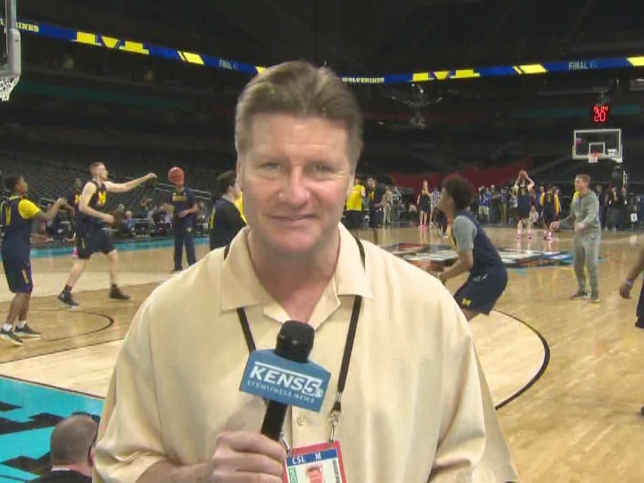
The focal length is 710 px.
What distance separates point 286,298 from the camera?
137 centimetres

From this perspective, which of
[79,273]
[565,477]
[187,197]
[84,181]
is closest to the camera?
[565,477]

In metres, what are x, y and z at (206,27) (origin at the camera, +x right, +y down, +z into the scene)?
(-5.04, -9.36, 31.06)

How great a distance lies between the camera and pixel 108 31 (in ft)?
83.5

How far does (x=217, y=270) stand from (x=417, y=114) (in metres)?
35.3

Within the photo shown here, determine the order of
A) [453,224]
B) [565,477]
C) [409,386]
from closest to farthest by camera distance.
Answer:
1. [409,386]
2. [565,477]
3. [453,224]

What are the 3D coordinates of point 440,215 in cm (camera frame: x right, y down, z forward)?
(401, -89, 2389)

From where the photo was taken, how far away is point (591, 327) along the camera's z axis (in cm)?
780

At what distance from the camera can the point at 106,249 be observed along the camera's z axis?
31.3ft

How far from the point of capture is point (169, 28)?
2814 centimetres

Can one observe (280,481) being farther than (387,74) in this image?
No

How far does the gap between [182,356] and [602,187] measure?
31.5 meters

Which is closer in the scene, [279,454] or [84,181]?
[279,454]

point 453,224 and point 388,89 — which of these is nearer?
point 453,224

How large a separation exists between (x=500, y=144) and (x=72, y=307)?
31.5m

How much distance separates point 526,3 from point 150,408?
3559cm

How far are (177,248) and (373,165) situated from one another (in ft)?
88.9

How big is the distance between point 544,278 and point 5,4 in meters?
8.77

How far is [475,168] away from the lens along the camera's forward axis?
36365mm

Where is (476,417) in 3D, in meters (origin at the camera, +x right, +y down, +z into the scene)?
(0.30, 0.34, 1.37)

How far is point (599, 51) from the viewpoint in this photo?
29687mm

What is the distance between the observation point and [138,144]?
31085 millimetres

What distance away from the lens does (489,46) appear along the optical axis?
32.7 m
